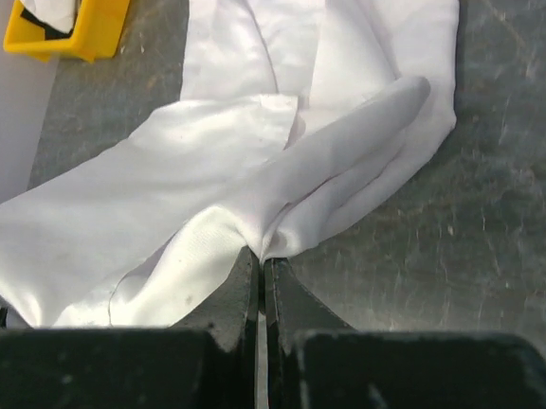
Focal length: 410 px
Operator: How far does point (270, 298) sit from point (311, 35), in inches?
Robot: 11.5 in
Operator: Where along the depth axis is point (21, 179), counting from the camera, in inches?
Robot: 27.4 in
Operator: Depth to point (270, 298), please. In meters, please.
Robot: 0.099 m
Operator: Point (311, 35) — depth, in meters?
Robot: 0.338 m
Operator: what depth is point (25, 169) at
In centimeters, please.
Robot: 68.2 cm
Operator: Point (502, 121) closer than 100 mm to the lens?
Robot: no
